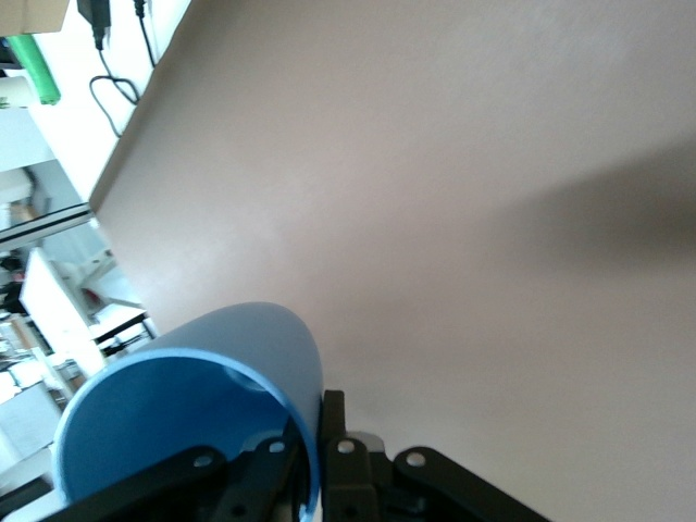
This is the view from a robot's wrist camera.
(1) Tell which is farther away: the spot at (207, 111) or the spot at (470, 174).
Solution: the spot at (207, 111)
(2) Is the spot at (429, 483) nearer the camera than the spot at (666, 124) is?
Solution: yep
(3) Estimate depth: the spot at (75, 216). [centimeters]
Solution: 113 centimeters
